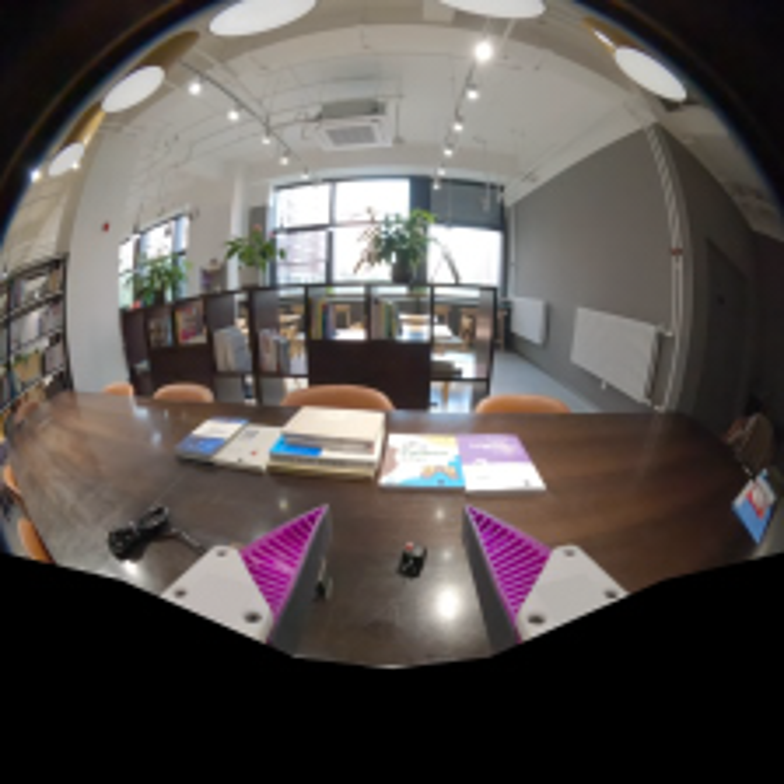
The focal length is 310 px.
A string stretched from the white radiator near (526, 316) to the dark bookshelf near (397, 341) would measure 411.4 centimetres.
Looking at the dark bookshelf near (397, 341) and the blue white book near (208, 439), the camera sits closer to the blue white book.
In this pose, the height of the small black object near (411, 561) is 3.9 centimetres.
